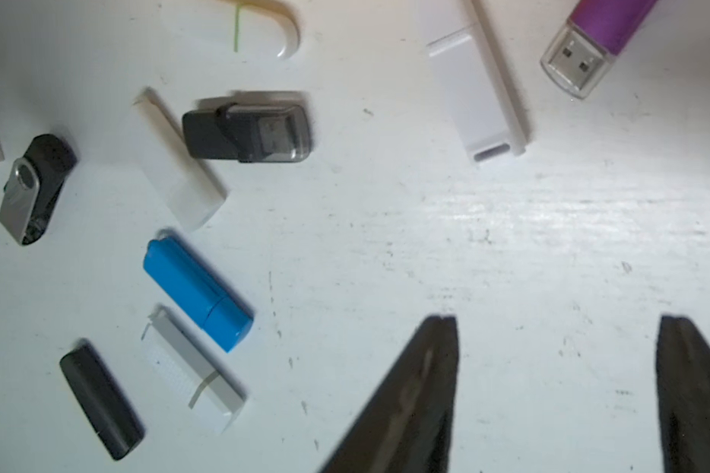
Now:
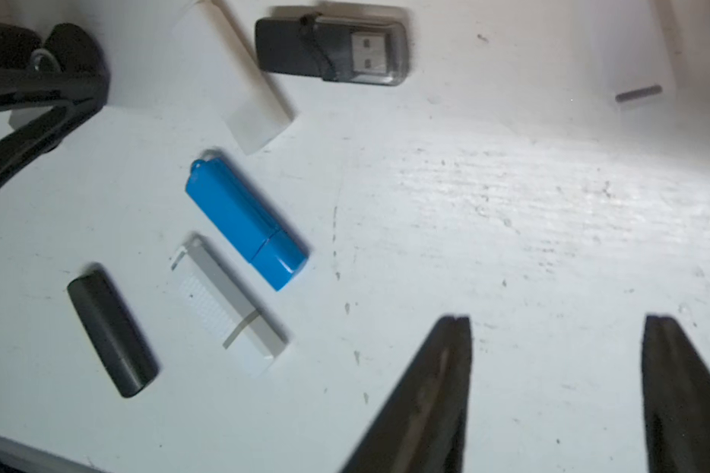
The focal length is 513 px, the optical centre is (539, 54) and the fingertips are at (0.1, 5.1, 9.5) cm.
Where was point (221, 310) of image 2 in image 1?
[183, 374]
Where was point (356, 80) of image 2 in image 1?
[268, 160]
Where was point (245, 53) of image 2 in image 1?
[180, 144]
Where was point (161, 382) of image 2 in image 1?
[146, 443]
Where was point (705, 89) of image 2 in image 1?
[552, 141]
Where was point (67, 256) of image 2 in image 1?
[60, 334]
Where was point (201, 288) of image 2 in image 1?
[166, 355]
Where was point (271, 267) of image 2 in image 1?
[219, 331]
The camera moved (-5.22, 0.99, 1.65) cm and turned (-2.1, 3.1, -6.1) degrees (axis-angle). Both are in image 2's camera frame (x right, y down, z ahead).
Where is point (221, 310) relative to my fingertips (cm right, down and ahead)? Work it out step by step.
Same point in image 1: (183, 374)
Lens distortion: small
Without the rotation = (183, 374) rotated by (2.1, -3.1, 6.1) degrees = (116, 320)
Parallax in x = 116 - 221 = -105 px
Pixels from centre = 116 - 539 = -423 px
Depth = (focal length * move right - pixels from centre * move ahead) / parallax = (513 * (-5.22) - (-423) * 1.65) / (-105) = (-2677.86 - (-697.95)) / (-105) = -1979.91 / (-105) = 18.9 cm
Right of the camera ~ -11.8 cm
Down from the camera ~ 8.8 cm
Offset = (right, down, depth) - fingertips = (-11.8, 8.8, 18.9) - (0.1, 5.1, 9.5) = (-11.9, 3.7, 9.4) cm
Is that point where the fingertips would close? no
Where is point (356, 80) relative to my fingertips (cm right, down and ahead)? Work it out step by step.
Same point in image 1: (268, 160)
Lens distortion: small
Without the rotation = (268, 160) rotated by (2.1, -3.1, 6.1) degrees = (224, 112)
Parallax in x = 224 - 356 = -132 px
Pixels from centre = 224 - 539 = -315 px
Depth = (focal length * move right - pixels from centre * move ahead) / parallax = (513 * (-5.22) - (-315) * 1.65) / (-132) = (-2677.86 - (-519.75)) / (-132) = -2158.11 / (-132) = 16.3 cm
Right of the camera = (x - centre x) * depth / focal length = (356 - 539) * 16.3 / 513 = -5.8 cm
Down from the camera = (y - centre y) * depth / focal length = (80 - 54) * 16.3 / 513 = 0.8 cm
Offset = (right, down, depth) - fingertips = (-5.8, 0.8, 16.3) - (0.1, 5.1, 9.5) = (-5.9, -4.3, 6.8) cm
Is that point where the fingertips would close? no
